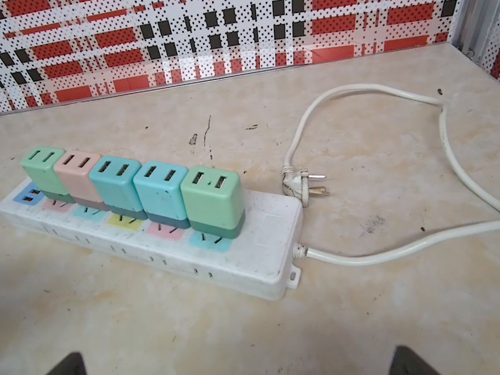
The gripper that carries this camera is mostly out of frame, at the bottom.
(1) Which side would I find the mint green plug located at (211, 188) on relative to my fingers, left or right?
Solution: Left
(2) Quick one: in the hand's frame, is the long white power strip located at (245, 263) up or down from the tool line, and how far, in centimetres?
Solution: 5.7 cm down
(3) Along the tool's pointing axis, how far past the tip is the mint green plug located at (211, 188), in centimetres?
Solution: About 13.7 cm
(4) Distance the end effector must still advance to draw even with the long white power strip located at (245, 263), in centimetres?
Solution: About 12.1 cm
